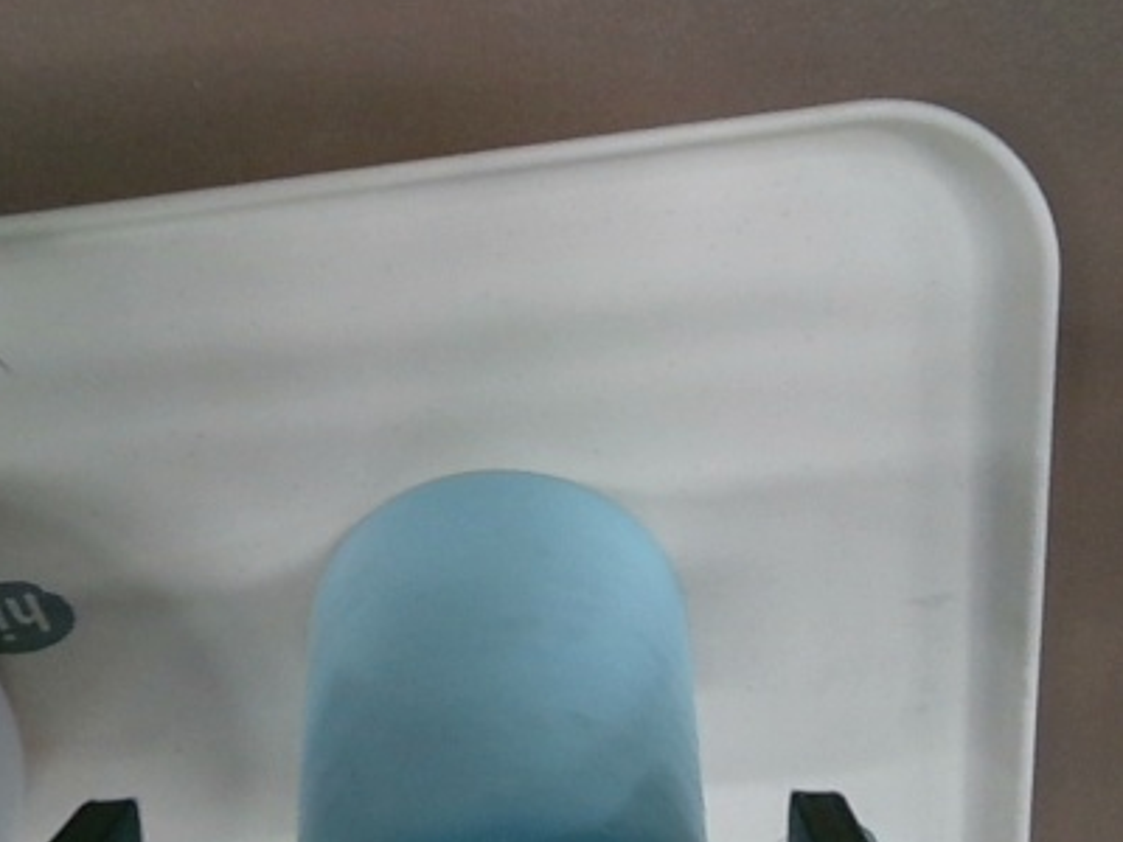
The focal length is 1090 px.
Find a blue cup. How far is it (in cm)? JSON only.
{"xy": [506, 773], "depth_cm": 13.6}
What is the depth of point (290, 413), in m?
0.20
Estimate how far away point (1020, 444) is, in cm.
20.9
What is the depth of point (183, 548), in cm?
20.8
